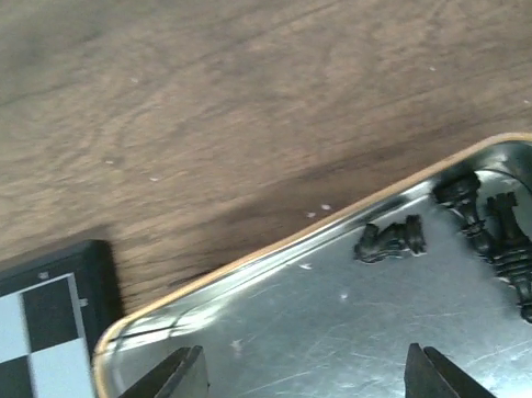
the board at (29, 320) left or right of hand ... left
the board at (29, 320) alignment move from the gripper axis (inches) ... left 5.5 / down 2.7
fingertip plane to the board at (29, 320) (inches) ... 4.0
